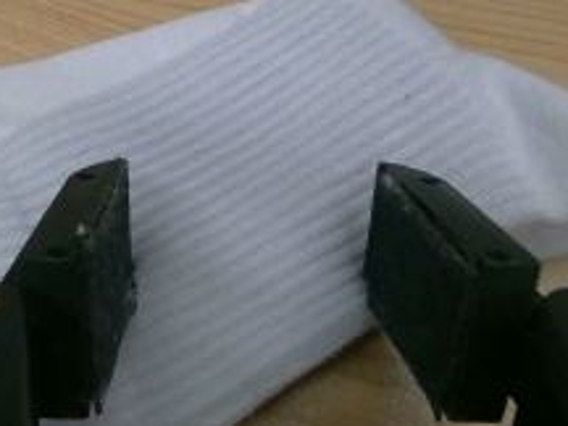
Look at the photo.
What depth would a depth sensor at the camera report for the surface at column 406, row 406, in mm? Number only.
105

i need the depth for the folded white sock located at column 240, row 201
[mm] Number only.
96

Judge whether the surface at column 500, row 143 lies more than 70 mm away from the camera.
Yes.

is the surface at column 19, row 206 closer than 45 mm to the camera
No.

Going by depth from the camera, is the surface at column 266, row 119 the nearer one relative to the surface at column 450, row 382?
No.

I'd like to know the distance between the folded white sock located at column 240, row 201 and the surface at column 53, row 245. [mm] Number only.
36

